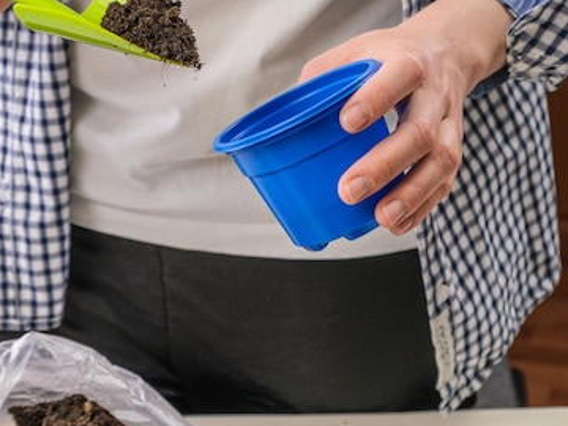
- the blue plastic flower pot at column 308, row 156, width
- Maybe 0.11 m.
- How far does the blue plastic flower pot at column 308, row 156 lie from the point of view of this shot?
- Close to 1.27 m.
- distance the green plastic trowel at column 57, row 13 and the blue plastic flower pot at column 308, row 156
- Around 0.22 m, point to point.
